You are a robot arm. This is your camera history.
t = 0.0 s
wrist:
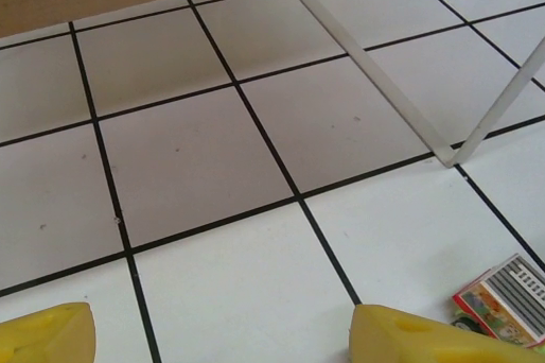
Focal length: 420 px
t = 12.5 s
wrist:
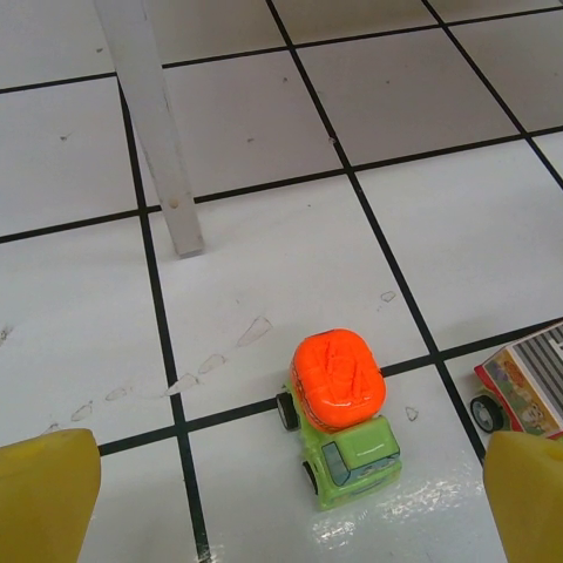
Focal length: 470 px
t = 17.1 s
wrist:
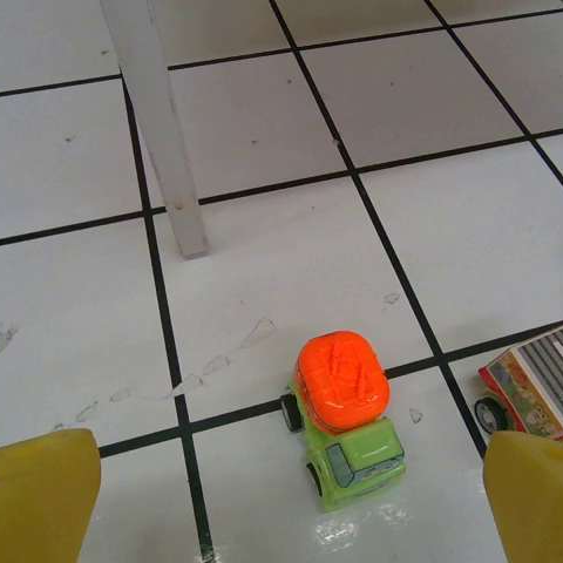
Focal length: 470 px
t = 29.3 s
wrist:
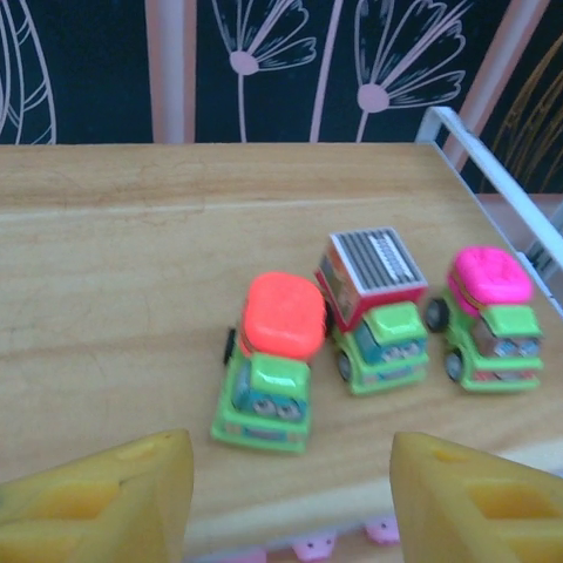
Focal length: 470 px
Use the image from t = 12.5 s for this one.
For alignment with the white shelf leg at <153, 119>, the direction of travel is left.
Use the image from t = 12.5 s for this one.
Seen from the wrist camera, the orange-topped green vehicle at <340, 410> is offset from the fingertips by 15 millimetres right.
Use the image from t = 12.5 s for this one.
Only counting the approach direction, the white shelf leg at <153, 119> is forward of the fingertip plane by 75 millimetres.
